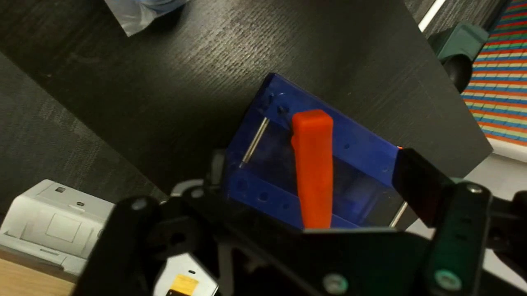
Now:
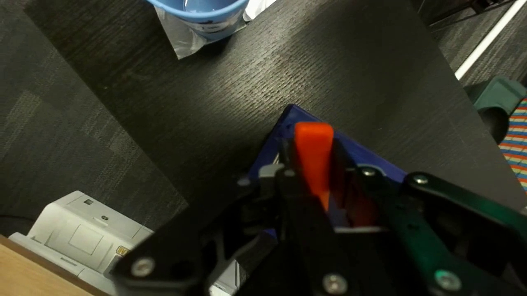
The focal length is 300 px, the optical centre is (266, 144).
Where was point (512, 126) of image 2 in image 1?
[475, 72]
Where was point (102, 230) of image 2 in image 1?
[80, 217]
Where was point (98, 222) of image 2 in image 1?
[74, 209]
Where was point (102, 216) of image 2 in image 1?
[77, 202]
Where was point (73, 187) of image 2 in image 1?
[40, 176]
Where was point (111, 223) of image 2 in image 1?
[88, 209]
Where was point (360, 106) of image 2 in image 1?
[328, 72]
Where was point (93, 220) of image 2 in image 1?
[68, 207]
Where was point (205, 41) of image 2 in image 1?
[155, 13]
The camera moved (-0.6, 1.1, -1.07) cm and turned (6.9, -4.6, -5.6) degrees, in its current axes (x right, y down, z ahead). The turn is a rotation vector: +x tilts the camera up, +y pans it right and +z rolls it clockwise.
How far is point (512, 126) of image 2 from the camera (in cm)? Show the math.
Match in image 1: (475, 72)
Lens distortion: small
Without the rotation = (475, 72) rotated by (-6.9, 4.6, 5.6) degrees = (513, 129)
Parallax in y = 129 - 126 = 3 px, too small to triangulate
Estimated depth: about 119.1 cm
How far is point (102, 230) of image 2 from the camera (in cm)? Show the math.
Match in image 1: (80, 217)
Lens distortion: small
Without the rotation = (80, 217) rotated by (-6.9, 4.6, 5.6) degrees = (99, 235)
Parallax in y = 235 - 230 = 5 px, too small to triangulate
Estimated depth: about 115.1 cm
